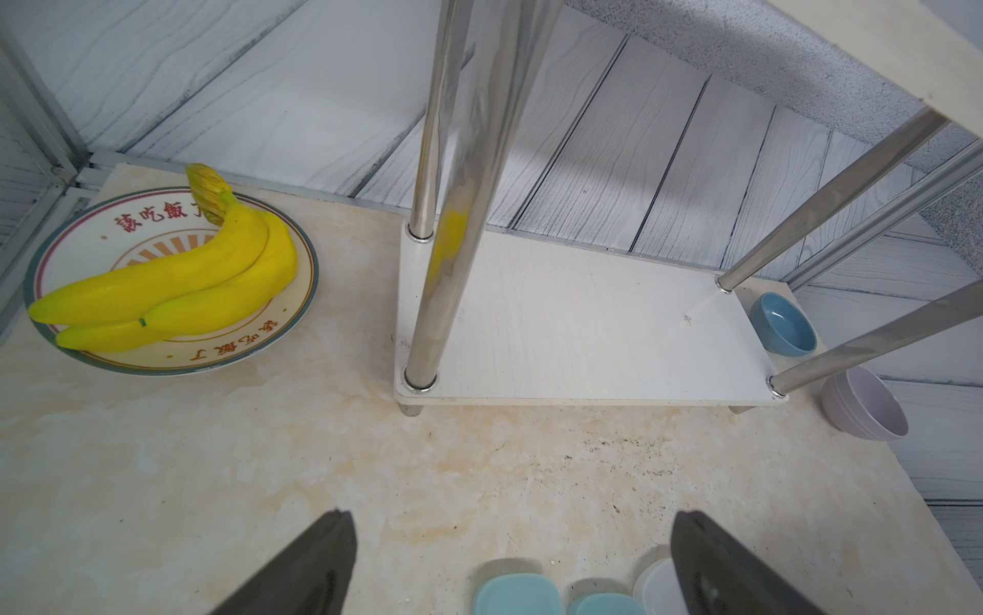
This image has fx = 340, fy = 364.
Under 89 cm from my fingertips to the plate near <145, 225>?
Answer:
Yes.
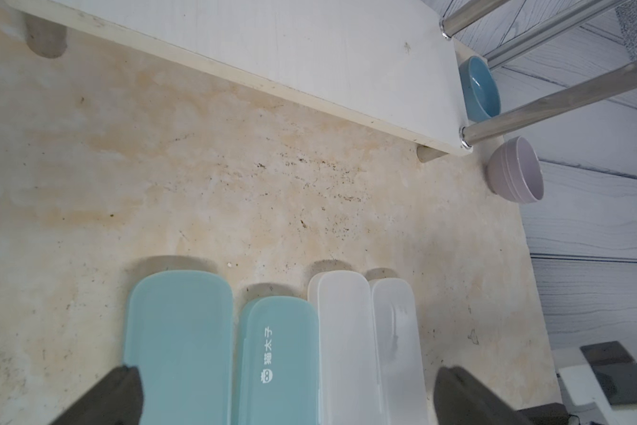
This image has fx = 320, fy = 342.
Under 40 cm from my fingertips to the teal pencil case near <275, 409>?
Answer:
Yes.
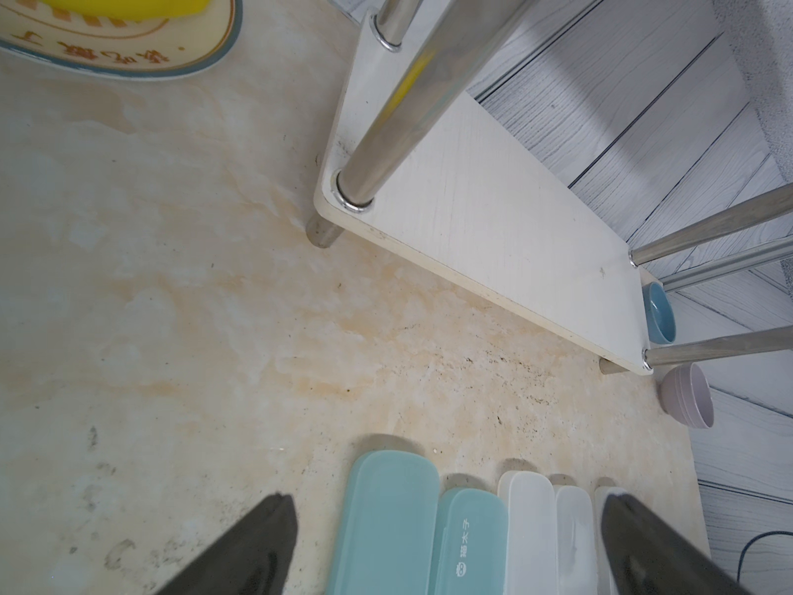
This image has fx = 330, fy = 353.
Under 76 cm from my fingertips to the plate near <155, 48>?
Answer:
Yes.
